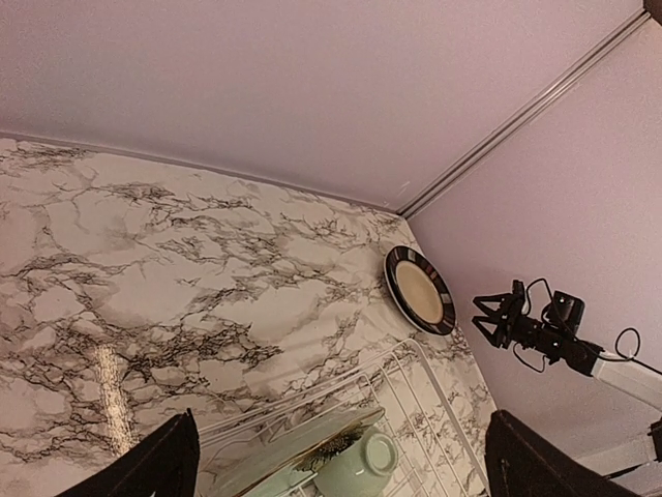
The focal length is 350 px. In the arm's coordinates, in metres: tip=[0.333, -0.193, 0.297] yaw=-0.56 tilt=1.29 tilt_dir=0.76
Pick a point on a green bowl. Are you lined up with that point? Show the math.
Green bowl: at (359, 471)
Spot straight below the gripper: (144, 475)
Offset right in the image ≈ 0.208 m
Offset up in the image ≈ 0.035 m
Image right, in the arm's axes = (cos(yaw), sin(yaw)) = (cos(-0.56), sin(-0.56)) = (0.847, -0.531)
Image up, in the arm's axes = (-sin(yaw), cos(yaw)) = (0.531, 0.847)
Move = offset right · image right + offset up · image up = 0.208 · (0.847, -0.531) + 0.035 · (0.531, 0.847) = (0.195, -0.081) m
New position = tip + move = (0.333, -0.193) + (0.195, -0.081) = (0.528, -0.274) m
Length of the move = √(0.195² + (-0.081)²) = 0.211 m
Lined up (within 0.02 m)? 0.211 ≥ 0.02, so no
